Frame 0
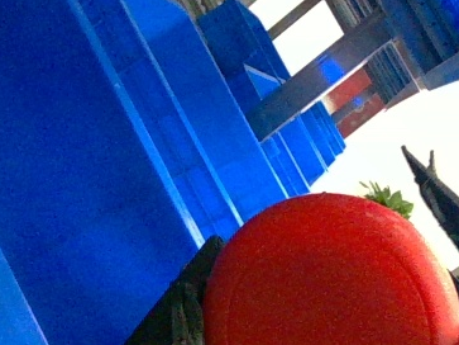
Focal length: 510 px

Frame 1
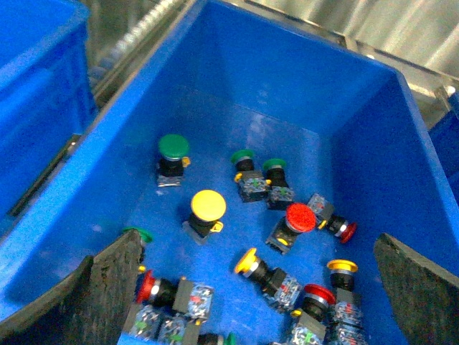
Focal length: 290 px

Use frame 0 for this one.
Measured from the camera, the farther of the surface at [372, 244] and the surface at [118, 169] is the surface at [118, 169].
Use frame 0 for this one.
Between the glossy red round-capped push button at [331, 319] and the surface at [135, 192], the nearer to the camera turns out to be the glossy red round-capped push button at [331, 319].
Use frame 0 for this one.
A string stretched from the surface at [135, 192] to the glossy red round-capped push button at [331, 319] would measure 0.35 m.
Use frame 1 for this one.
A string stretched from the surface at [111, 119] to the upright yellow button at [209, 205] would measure 0.14 m.
